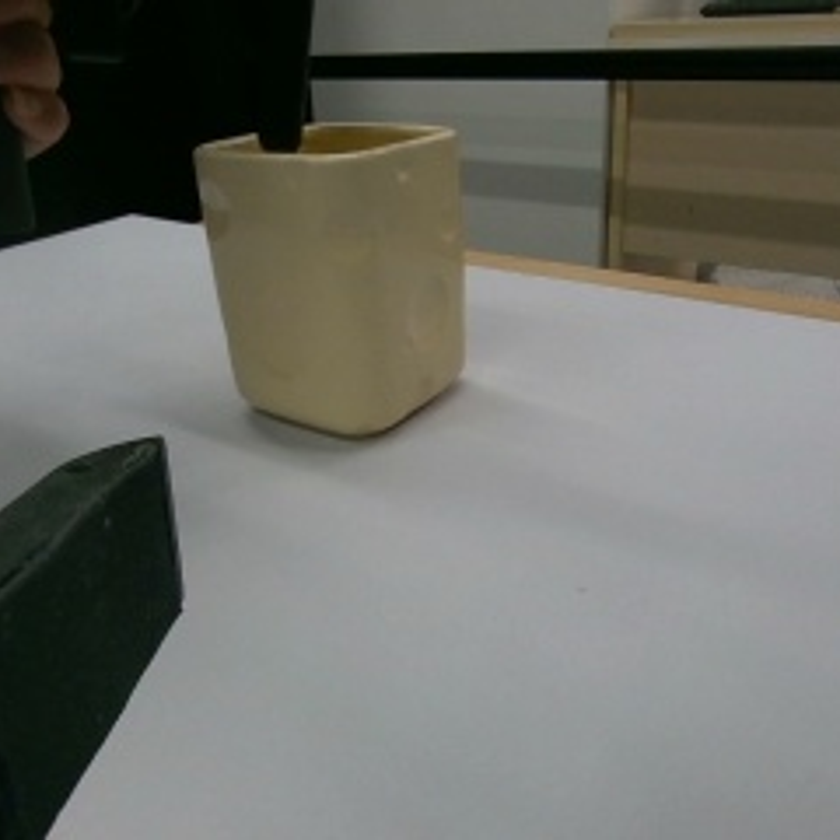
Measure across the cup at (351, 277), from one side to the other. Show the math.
Real size ≈ 9.9 cm
Edges: (217, 300), (462, 259)
Size in the image = sqrt((462 - 217)^2 + (300 - 259)^2) = 248 px
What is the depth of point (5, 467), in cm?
29.8
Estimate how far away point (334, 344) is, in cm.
28.0
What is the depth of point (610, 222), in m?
1.542
